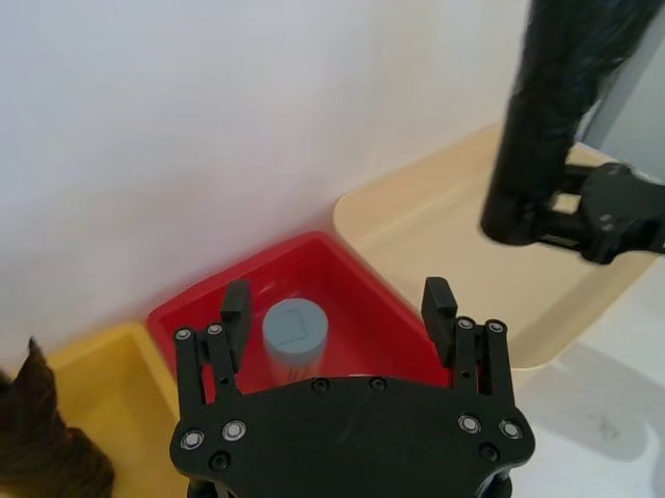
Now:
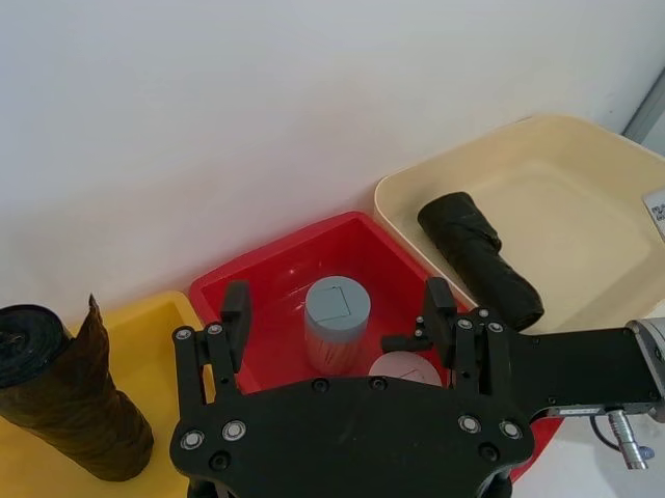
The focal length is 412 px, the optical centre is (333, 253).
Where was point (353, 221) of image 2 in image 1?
[313, 241]
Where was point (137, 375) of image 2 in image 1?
[97, 408]
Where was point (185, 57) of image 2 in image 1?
[127, 94]
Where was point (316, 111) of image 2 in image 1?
[266, 138]
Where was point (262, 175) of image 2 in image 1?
[216, 203]
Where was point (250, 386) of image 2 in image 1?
hidden
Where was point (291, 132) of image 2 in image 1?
[242, 159]
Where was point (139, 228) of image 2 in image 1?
[91, 262]
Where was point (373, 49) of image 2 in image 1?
[319, 76]
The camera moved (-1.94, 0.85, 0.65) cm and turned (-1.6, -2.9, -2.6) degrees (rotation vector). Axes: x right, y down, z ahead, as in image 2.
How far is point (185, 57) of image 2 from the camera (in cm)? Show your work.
Same point in image 1: (127, 94)
Lens distortion: small
With the camera's turn undone = (127, 94) rotated by (1.6, 2.9, 2.6) degrees = (158, 76)
Shift in x = 158 - 185 = -27 px
Pixels from centre = 158 - 333 = -175 px
Depth = (focal length × move right - pixels from centre × move ahead) / shift = (412 × (-1.94) - (-175) × 0.65) / (-27) = (-799.28 - (-113.75)) / (-27) = -685.53 / (-27) = 25.4 cm
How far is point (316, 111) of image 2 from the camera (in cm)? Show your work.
Same point in image 1: (266, 138)
Lens distortion: small
With the camera's turn undone = (266, 138) rotated by (1.6, 2.9, 2.6) degrees = (292, 124)
Shift in x = 292 - 316 = -24 px
Pixels from centre = 292 - 333 = -41 px
Depth = (focal length × move right - pixels from centre × move ahead) / shift = (412 × (-1.94) - (-41) × 0.65) / (-24) = (-799.28 - (-26.65)) / (-24) = -772.63 / (-24) = 32.2 cm
